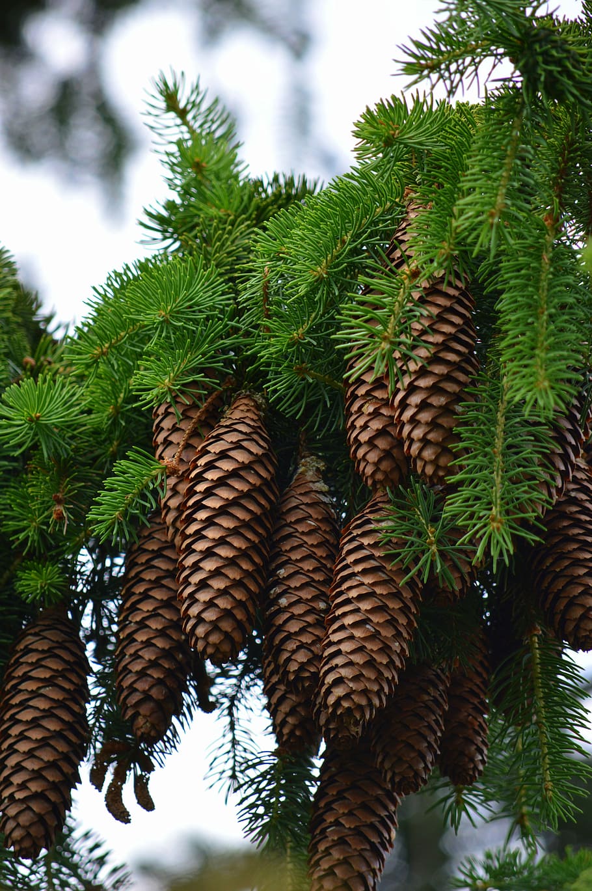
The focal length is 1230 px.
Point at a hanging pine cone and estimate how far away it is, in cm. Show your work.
Location: (434, 364)
Edge pixels: (416, 204), (434, 482)
Span in pixels = sqrt((434 - 416)^2 + (482 - 204)^2) = 279 px
Real span ≈ 13.5 cm
Distance = focal length * real span / span in pixels = 1230 * 13.5 / 279 = 59.5 cm
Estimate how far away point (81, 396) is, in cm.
73.8
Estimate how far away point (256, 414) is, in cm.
68.7
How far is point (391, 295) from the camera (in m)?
0.595
